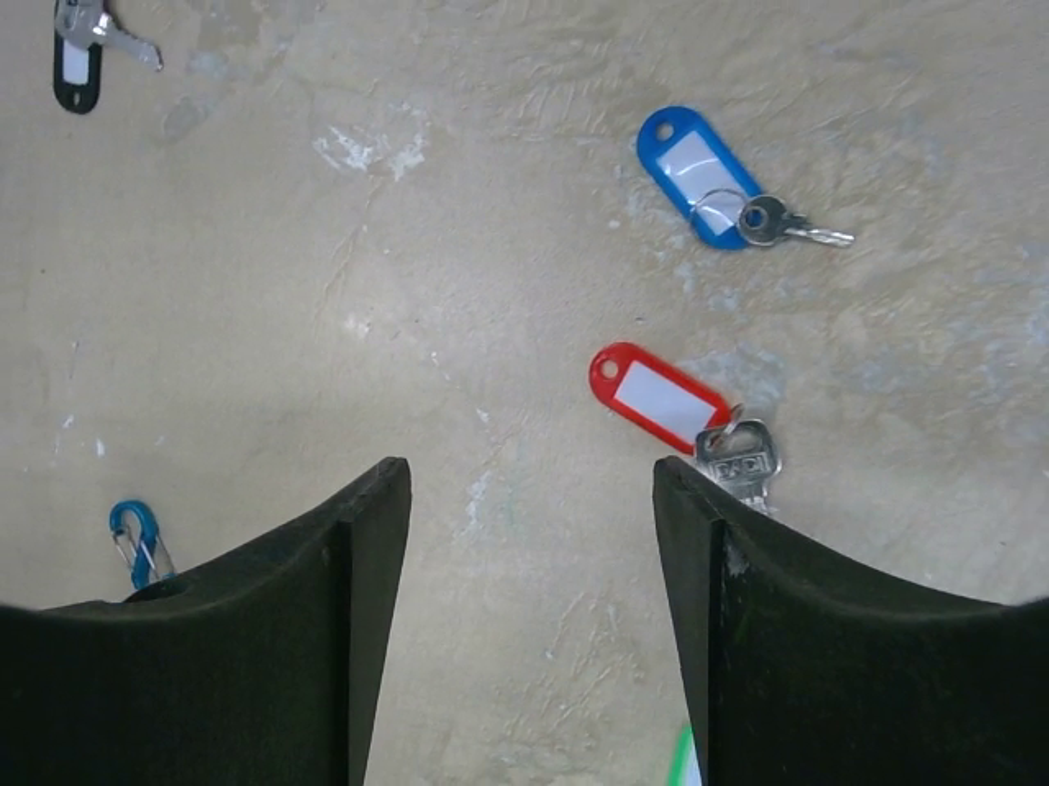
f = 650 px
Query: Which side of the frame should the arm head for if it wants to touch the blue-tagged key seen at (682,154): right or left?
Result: right
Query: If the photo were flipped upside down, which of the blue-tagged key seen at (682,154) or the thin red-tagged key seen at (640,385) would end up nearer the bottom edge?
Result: the blue-tagged key
